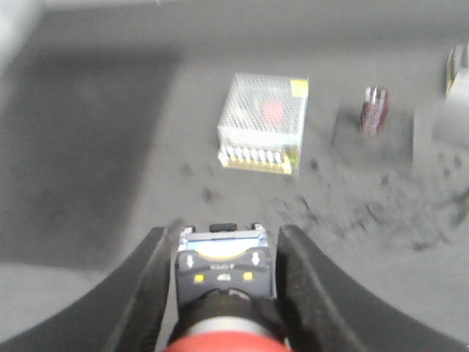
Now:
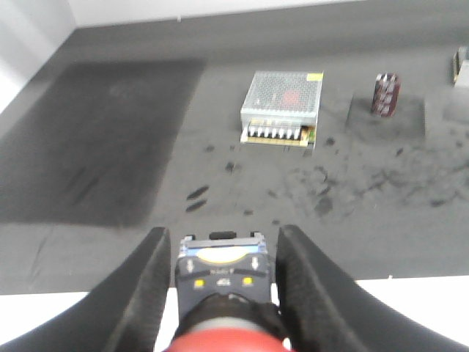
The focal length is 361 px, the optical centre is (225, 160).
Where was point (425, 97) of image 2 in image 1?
[415, 113]
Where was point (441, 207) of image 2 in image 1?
[424, 252]
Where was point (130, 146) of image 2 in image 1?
[100, 164]
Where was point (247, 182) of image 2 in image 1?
[224, 215]
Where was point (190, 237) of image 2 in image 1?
moved
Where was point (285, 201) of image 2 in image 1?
hidden
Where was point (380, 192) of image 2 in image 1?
[363, 231]
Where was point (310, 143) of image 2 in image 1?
[292, 166]
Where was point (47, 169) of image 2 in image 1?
[10, 192]
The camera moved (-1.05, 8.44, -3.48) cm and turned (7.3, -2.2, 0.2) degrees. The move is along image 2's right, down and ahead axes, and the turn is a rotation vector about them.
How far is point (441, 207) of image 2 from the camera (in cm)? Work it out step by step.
Same point in image 1: (424, 252)
Lens distortion: small
Corrected for the turn = (424, 252) rotated by (-7.3, 2.2, -0.2) degrees = (452, 305)
Disparity in y = 305 - 207 = 98 px
Pixels from centre = 305 - 160 = 145 px
Depth = (focal length * move down - pixels from centre * move ahead) / disparity = (361 * 8.44 - 145 * (-3.48)) / 98 = (3046.84 - (-504.6)) / 98 = 3551.44 / 98 = 36.2 cm
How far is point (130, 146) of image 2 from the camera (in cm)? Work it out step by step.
Same point in image 1: (100, 164)
Lens distortion: small
Corrected for the turn = (100, 164) rotated by (-7.3, 2.2, -0.2) degrees = (114, 210)
Disparity in y = 210 - 146 = 64 px
Pixels from centre = 210 - 160 = 50 px
Depth = (focal length * move down - pixels from centre * move ahead) / disparity = (361 * 8.44 - 50 * (-3.48)) / 64 = (3046.84 - (-174)) / 64 = 3220.84 / 64 = 50.3 cm
